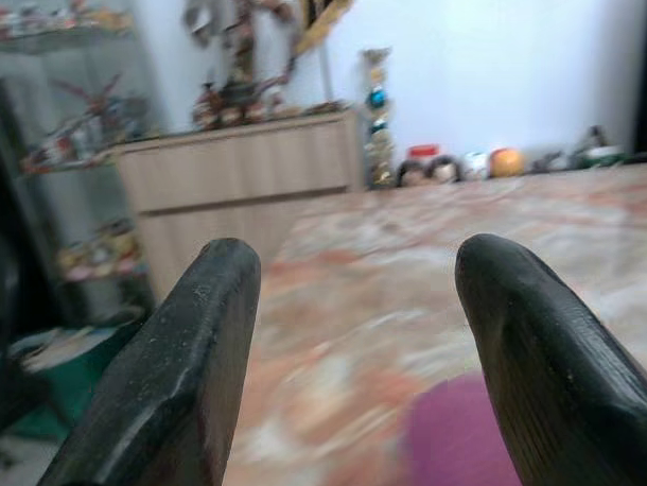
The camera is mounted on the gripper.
| point 221,348 or point 343,242 farther away | Point 343,242 |
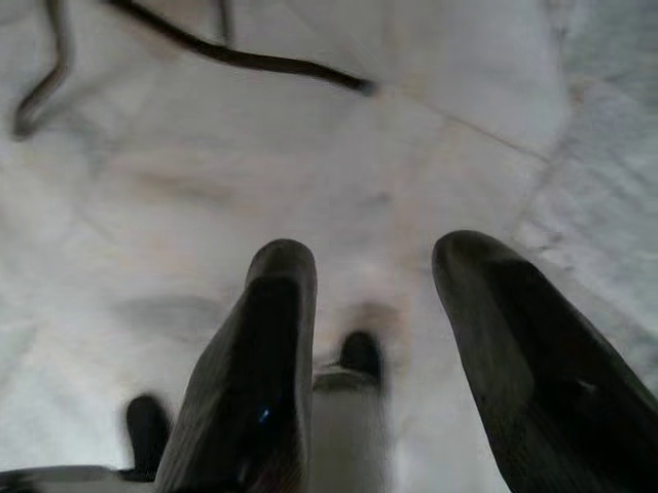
| point 534,249 or point 156,73 farther away | Point 156,73 |
